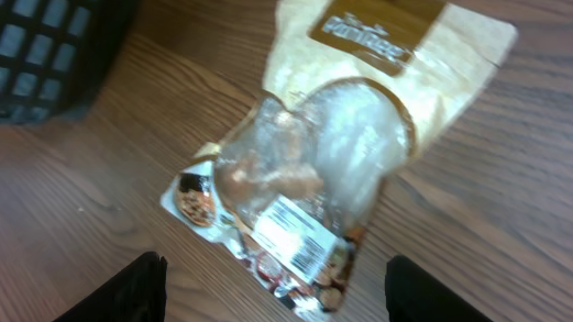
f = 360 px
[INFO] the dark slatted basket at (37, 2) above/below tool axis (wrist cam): 5.5 cm up
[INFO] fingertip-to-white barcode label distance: 13.9 cm
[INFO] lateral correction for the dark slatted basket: Left
